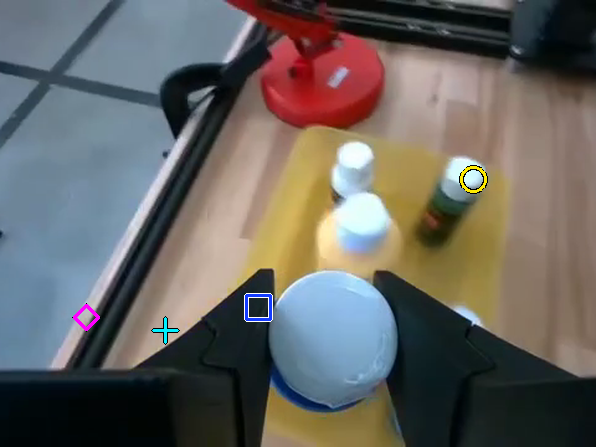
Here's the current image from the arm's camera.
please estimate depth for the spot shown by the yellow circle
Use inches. 11.8 inches
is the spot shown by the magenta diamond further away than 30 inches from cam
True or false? False
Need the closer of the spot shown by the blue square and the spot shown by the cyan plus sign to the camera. The spot shown by the blue square
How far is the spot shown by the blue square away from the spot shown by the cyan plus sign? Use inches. 11.8 inches
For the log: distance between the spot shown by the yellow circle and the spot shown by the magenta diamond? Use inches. 13.3 inches
